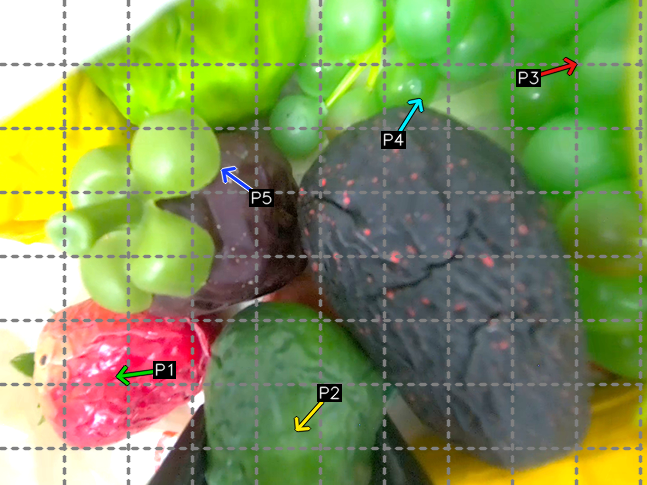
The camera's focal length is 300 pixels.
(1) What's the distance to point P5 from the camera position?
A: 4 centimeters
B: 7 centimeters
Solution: B
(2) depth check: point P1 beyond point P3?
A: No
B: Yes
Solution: B
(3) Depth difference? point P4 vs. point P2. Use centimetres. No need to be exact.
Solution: 3 centimeters
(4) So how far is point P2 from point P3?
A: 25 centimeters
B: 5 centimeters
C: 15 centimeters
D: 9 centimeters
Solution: D
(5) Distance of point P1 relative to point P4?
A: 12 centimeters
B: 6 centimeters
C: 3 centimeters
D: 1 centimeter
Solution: A
